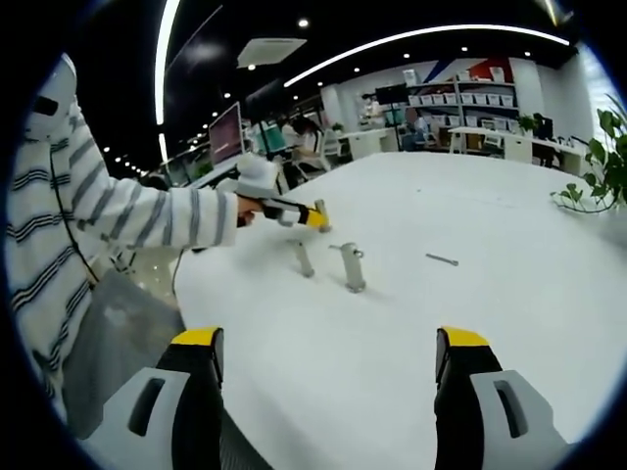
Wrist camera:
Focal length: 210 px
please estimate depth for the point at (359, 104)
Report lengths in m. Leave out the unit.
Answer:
4.713
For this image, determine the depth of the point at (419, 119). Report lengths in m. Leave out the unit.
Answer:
3.466
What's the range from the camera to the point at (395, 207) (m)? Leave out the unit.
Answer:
0.450
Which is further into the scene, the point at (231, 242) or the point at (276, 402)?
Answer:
point at (231, 242)
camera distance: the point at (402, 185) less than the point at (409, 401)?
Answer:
No
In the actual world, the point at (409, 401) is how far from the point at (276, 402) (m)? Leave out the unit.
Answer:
0.123
